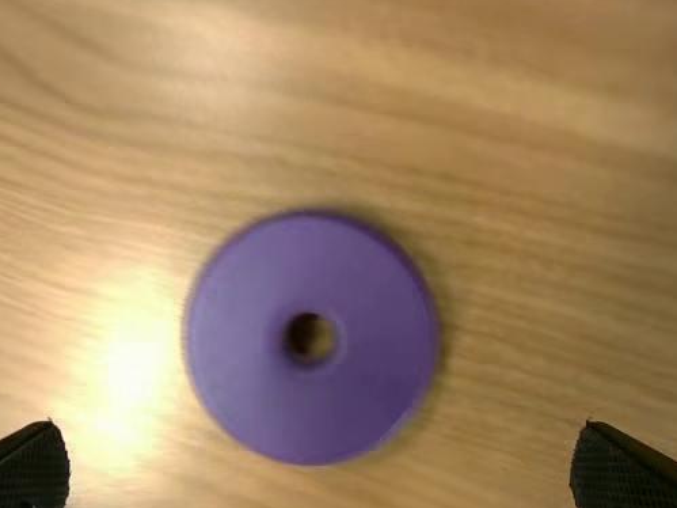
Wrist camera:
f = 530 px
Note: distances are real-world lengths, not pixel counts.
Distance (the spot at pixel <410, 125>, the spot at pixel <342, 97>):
0.9 inches
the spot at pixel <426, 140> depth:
6.7 inches
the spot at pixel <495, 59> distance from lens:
6.7 inches
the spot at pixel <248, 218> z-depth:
6.8 inches
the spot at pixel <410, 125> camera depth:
6.7 inches
